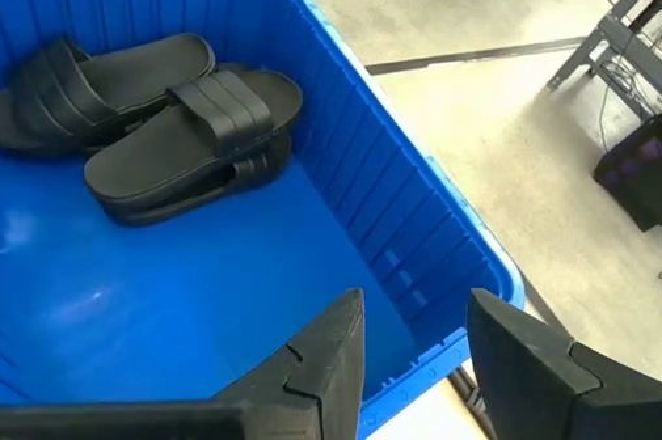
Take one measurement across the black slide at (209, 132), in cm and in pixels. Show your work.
True size ≈ 24.7 cm
Opposite edges: (86, 167), (300, 108)
Size in the image = √((300 - 86)² + (167 - 108)²) = 222 px
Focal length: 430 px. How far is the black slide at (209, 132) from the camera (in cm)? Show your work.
Depth = focal length · true size / size in the image = 430 · 24.7 / 222 = 47.8 cm
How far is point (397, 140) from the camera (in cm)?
48.8
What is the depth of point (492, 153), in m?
2.35
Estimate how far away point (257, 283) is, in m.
0.54
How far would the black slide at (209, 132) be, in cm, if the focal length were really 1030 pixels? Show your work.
Depth = focal length · true size / size in the image = 1030 · 24.7 / 222 = 114.6 cm
